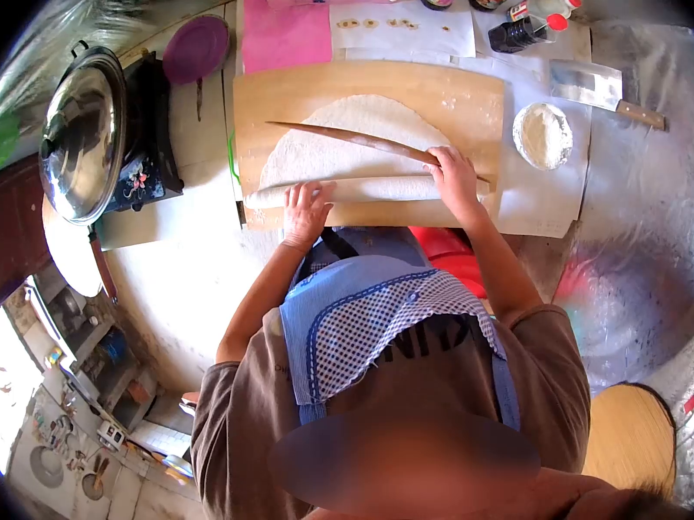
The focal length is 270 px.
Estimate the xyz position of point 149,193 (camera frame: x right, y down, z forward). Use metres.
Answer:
(-0.458, -0.158, 0.482)

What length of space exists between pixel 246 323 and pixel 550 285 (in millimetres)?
852

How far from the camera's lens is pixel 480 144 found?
472mm

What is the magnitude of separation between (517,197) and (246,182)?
63.0 centimetres

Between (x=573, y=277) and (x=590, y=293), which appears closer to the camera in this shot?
(x=590, y=293)

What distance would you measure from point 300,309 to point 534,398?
24.9cm

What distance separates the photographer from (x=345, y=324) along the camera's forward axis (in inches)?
9.75

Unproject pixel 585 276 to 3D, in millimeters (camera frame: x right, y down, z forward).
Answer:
(640, 37, 506)

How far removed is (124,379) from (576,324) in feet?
11.170

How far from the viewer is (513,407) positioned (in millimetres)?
168

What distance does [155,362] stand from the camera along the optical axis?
2.117 metres

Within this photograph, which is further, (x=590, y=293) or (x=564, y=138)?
(x=590, y=293)

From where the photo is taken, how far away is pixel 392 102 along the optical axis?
453 mm

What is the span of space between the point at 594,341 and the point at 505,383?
21.85 inches

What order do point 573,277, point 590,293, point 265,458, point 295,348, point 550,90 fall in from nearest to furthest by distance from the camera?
point 265,458 → point 295,348 → point 550,90 → point 590,293 → point 573,277

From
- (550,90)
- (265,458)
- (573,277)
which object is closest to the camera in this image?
(265,458)

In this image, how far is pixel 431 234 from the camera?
4.081 ft

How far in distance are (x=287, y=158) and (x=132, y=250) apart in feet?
5.708

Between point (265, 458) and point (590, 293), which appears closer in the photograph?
point (265, 458)

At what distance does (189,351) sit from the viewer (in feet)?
6.522

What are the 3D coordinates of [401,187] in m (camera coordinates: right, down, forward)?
(0.104, -0.139, 0.493)

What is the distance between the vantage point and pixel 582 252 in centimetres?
51.6

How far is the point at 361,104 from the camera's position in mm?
458
